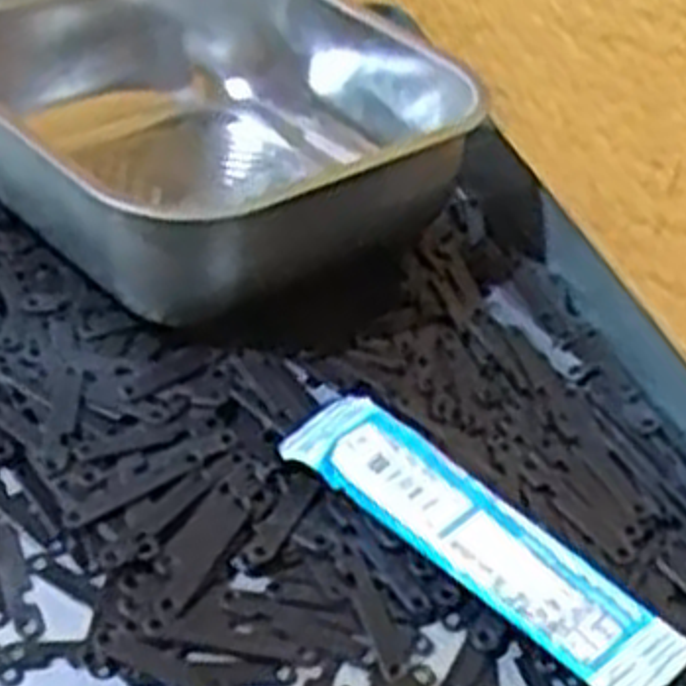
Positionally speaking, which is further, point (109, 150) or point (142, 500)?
point (109, 150)

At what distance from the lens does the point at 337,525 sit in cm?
48.7

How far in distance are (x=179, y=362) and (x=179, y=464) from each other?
1.96 inches

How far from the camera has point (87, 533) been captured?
47.1 centimetres

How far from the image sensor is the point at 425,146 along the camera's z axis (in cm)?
54.3

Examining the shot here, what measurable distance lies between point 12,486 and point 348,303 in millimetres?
150

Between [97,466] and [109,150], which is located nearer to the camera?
[97,466]

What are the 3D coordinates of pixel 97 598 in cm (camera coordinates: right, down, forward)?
(-7.5, 7.8, 45.7)

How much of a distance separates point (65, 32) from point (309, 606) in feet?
0.95

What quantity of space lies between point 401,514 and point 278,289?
0.341 feet

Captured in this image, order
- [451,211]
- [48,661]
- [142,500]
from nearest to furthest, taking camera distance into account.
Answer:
[48,661] → [142,500] → [451,211]

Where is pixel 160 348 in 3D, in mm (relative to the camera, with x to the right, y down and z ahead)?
(-66, 2, 537)

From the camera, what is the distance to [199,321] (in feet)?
1.77

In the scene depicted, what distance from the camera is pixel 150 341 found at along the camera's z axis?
54.1cm

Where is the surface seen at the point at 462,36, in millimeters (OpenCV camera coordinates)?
(156, -400, 1960)

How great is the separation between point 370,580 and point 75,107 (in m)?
0.26

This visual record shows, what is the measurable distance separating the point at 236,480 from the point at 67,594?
69 millimetres

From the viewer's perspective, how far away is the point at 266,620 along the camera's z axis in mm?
459

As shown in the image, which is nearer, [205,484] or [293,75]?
[205,484]

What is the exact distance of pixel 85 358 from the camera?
1.733 feet

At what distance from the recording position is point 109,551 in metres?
0.47

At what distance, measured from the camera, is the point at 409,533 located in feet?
1.58

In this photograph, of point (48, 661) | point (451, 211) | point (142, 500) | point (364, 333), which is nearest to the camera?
point (48, 661)
